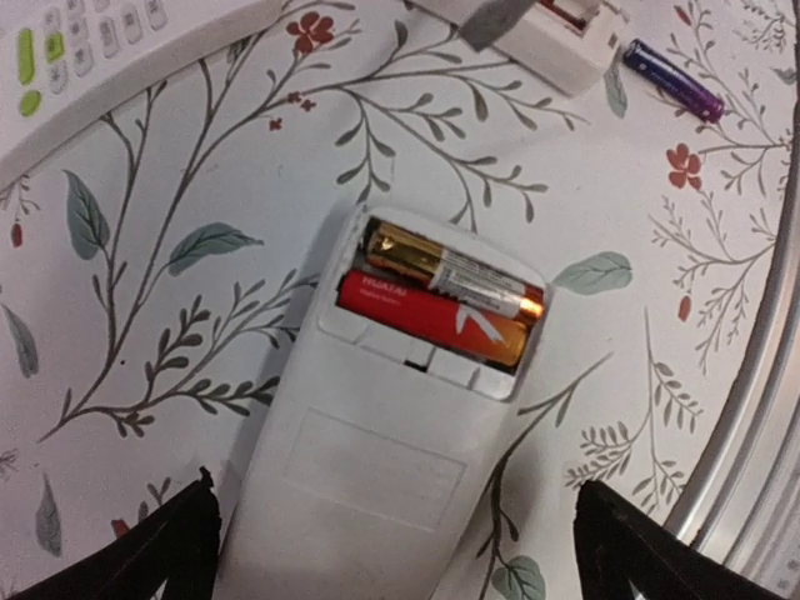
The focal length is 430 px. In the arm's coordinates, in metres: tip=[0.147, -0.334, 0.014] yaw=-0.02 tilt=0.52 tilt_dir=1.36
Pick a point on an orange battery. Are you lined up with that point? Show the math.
Orange battery: pixel (454, 325)
Spot straight below the gripper: (397, 510)
Gap right in the image: about 0.012 m
Gap up in the image: about 0.045 m
Image right, in the arm's axes = (cos(yaw), sin(yaw)) = (cos(-0.02), sin(-0.02)) = (1.000, -0.020)
Image up, in the arm's axes = (-sin(yaw), cos(yaw)) = (0.020, 1.000)
Move = gap right * image right + gap up * image up = 0.012 * (1.000, -0.020) + 0.045 * (0.020, 1.000) = (0.013, 0.045) m
New position = tip + move = (0.147, -0.334) + (0.013, 0.045) = (0.160, -0.289) m
Distance to move = sqrt(0.013^2 + 0.045^2) = 0.047 m
Lined up (within 0.02 m)? 0.047 >= 0.02, so no
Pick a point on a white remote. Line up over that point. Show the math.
White remote: pixel (79, 56)
Spot straight below the gripper: (397, 510)
Gap right in the image: about -0.094 m
Gap up in the image: about 0.122 m
Image right, in the arm's axes = (cos(yaw), sin(yaw)) = (cos(-0.02), sin(-0.02)) = (1.000, -0.020)
Image up, in the arm's axes = (-sin(yaw), cos(yaw)) = (0.020, 1.000)
Move = gap right * image right + gap up * image up = -0.094 * (1.000, -0.020) + 0.122 * (0.020, 1.000) = (-0.092, 0.124) m
New position = tip + move = (0.147, -0.334) + (-0.092, 0.124) = (0.055, -0.210) m
Distance to move = sqrt((-0.092)^2 + 0.124^2) = 0.154 m
Lined up already (within 0.02 m)? 0.154 >= 0.02, so no
